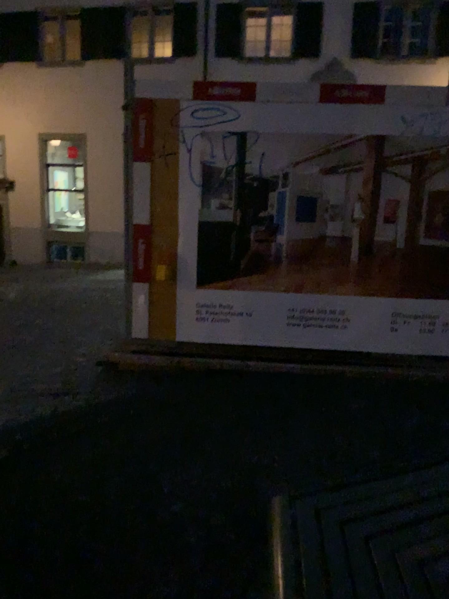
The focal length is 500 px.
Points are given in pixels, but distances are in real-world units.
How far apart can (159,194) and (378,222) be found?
71.5 inches

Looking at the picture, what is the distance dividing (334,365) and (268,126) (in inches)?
80.2

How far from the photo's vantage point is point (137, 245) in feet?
13.8

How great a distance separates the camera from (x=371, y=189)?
3.99 m

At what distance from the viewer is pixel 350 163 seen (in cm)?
398

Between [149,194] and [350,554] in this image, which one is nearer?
[350,554]

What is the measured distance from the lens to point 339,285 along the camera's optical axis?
411 cm

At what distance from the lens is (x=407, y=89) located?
12.6 feet

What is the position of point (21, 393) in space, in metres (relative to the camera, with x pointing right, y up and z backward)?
(-1.59, -0.79, -3.89)

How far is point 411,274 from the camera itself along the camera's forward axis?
4051mm

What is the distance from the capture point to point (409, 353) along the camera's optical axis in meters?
4.21

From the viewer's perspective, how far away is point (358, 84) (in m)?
3.90

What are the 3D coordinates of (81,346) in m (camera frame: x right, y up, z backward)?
(-1.43, -0.54, -4.99)

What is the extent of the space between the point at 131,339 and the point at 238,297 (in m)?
1.02

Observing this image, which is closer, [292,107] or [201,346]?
[292,107]

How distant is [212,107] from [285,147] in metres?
0.66

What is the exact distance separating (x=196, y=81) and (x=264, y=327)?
6.85 ft

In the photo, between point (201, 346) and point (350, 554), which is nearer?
point (350, 554)

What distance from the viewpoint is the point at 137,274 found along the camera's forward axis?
167 inches

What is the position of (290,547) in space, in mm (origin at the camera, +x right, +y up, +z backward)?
(183, -701, -1364)

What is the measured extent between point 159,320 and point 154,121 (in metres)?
1.65
